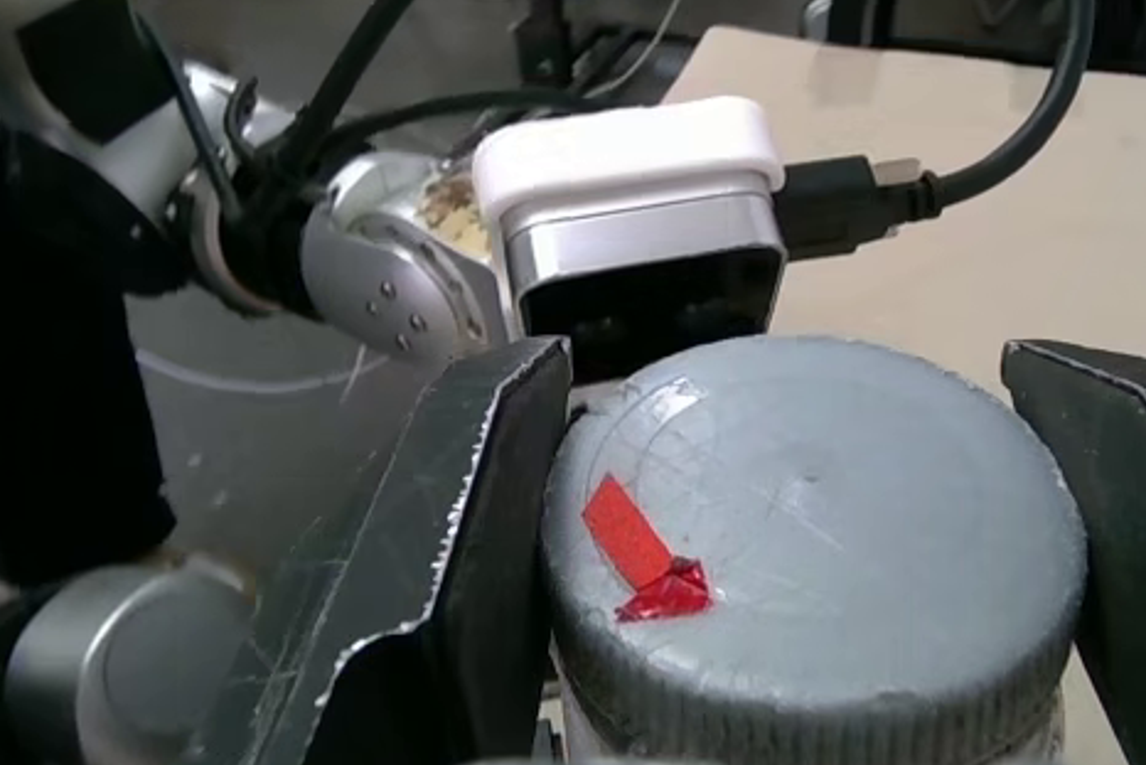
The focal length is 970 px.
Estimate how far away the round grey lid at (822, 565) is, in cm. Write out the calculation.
Physical size ≈ 4.2 cm
Edges: (549, 565), (1083, 565)
Apparent size = 1083 − 549 = 534 px
Distance from the camera = focal length × physical size ÷ apparent size = 970 × 4.2 ÷ 534 = 7.6 cm
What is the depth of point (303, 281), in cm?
27.1
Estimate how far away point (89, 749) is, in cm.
31.6
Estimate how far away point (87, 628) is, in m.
0.328
